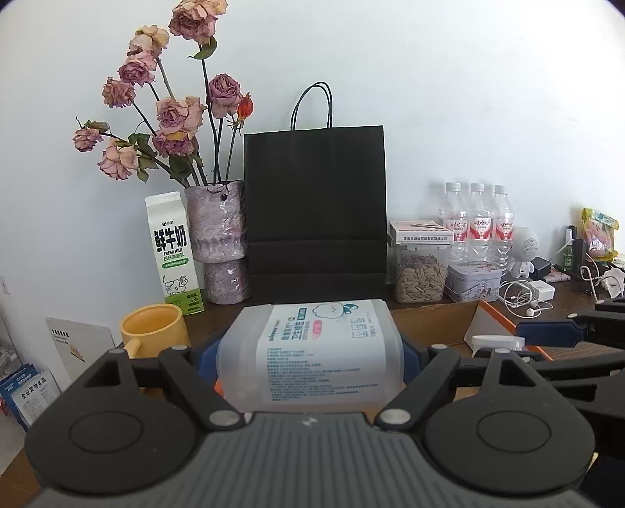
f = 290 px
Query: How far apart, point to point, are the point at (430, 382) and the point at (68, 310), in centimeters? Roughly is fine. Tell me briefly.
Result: The distance from the point at (430, 382) to the point at (68, 310) is 115 cm.
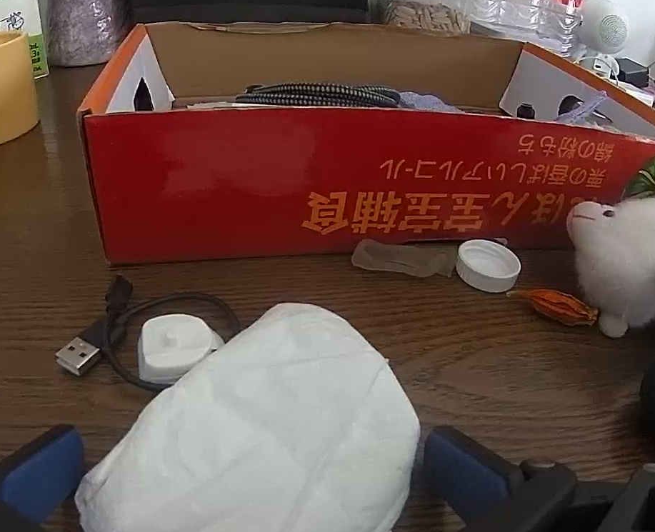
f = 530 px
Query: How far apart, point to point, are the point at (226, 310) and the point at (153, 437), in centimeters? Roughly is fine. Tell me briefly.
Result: The distance from the point at (226, 310) to the point at (153, 437) is 8 cm.
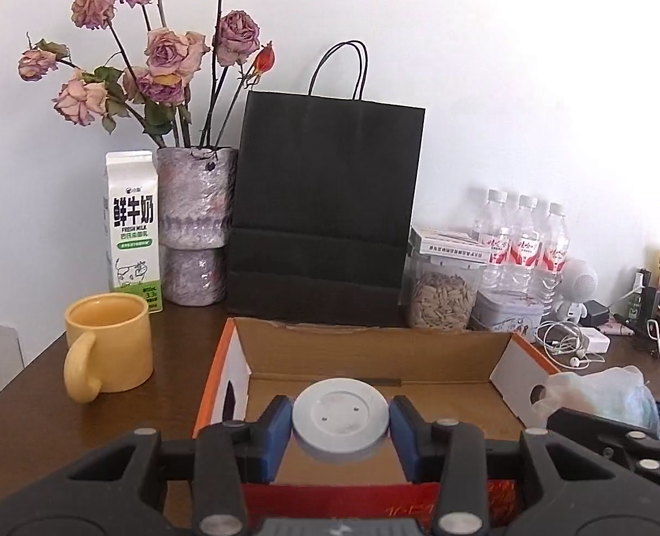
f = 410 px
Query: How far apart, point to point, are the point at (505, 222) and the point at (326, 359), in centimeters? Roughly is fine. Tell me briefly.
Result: The distance from the point at (505, 222) to the point at (326, 359) is 42 cm.
